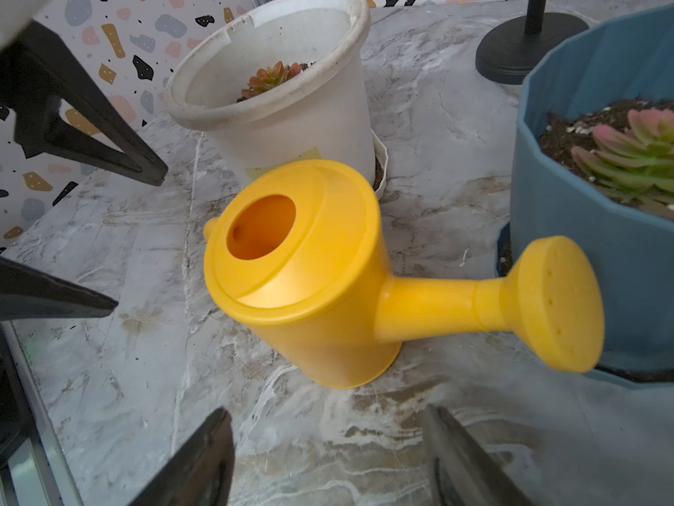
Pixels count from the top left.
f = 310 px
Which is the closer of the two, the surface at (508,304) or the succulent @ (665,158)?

surface at (508,304)

